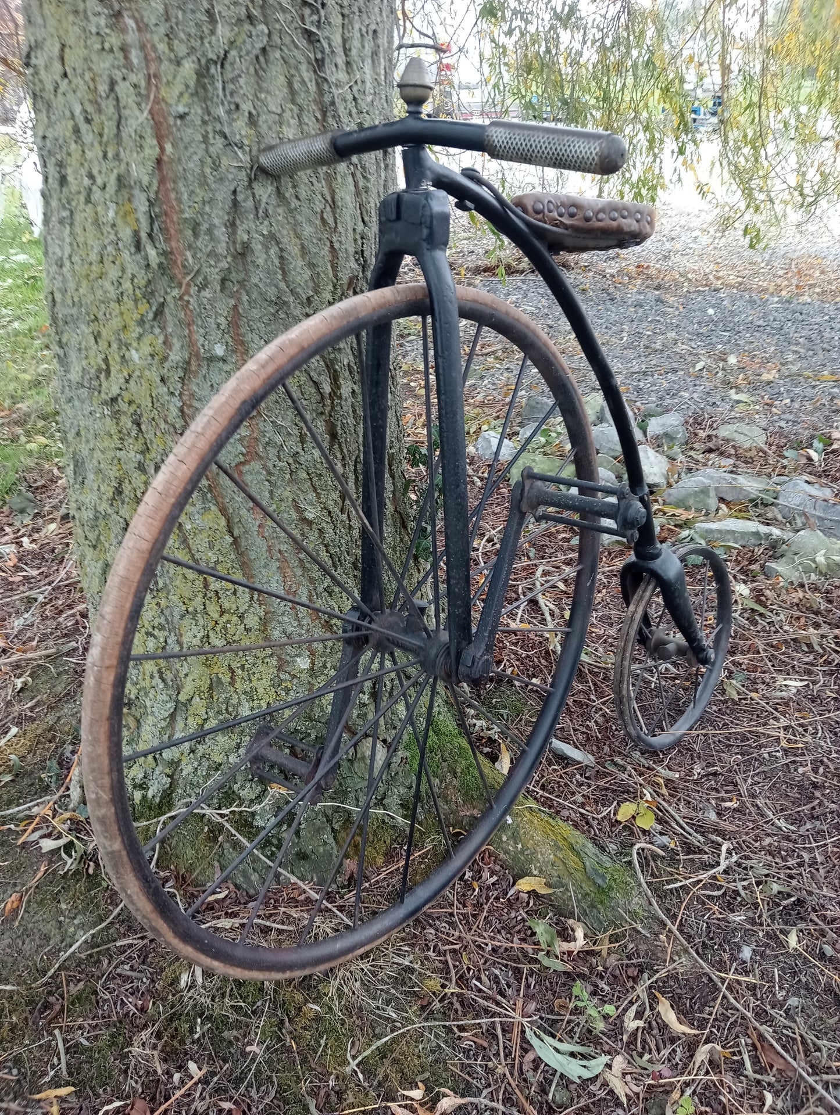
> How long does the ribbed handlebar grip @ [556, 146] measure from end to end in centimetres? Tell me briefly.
About 11.5 centimetres.
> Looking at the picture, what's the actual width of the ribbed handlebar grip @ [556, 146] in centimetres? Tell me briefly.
3.1 centimetres or so.
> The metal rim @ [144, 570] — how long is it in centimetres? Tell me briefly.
Somewhere around 54.7 centimetres.
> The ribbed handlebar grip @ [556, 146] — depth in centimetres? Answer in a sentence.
Its depth is about 84.2 centimetres.
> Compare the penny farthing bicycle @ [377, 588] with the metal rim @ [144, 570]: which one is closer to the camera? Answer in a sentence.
I'd say the metal rim.
